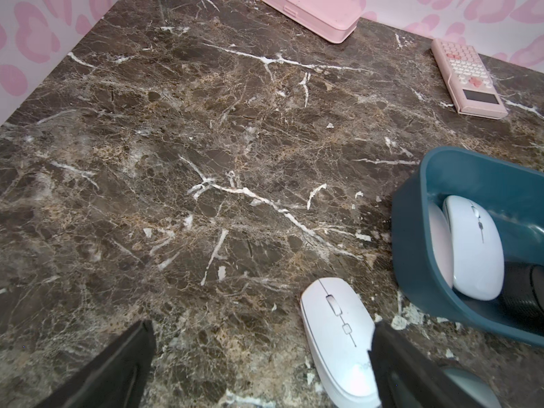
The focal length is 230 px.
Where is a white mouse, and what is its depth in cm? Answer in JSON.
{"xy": [475, 234], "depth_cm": 24.2}
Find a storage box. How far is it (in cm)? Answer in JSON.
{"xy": [473, 179], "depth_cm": 26.1}
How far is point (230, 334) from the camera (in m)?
0.20
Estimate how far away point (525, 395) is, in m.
0.21
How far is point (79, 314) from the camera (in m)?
0.19
